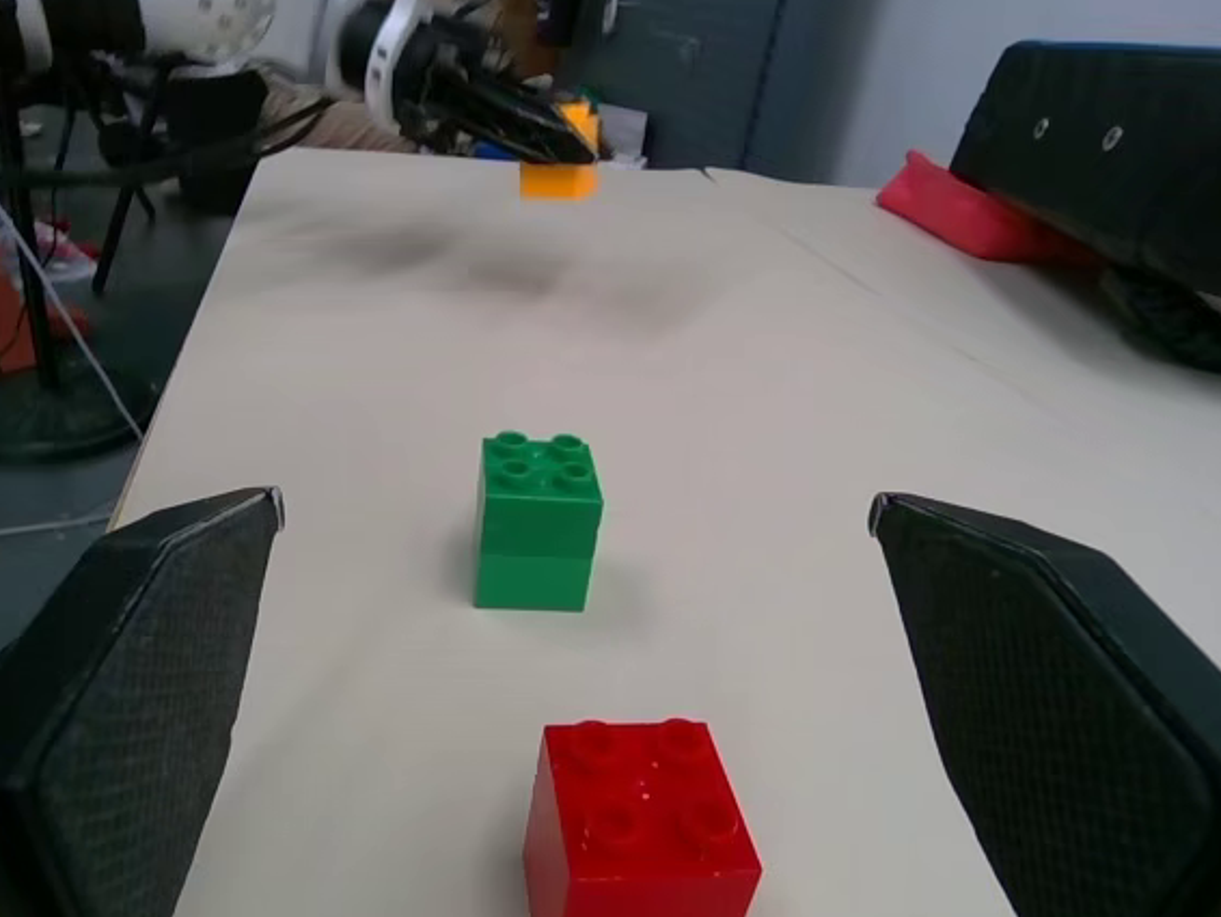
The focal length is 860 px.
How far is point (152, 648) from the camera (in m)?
0.07
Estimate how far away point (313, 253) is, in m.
0.46
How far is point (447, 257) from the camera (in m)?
0.48
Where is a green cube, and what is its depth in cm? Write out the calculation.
Position in the image: (540, 486)
Edge pixels: (535, 610), (543, 444)
Size in the image = √((543 − 535)² + (610 − 444)²) = 166 px
Real size ≈ 4.6 cm
Distance from the camera = focal length × real size / size in the image = 860 × 4.6 / 166 = 23.8 cm
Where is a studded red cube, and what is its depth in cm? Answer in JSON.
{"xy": [639, 861], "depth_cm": 13.2}
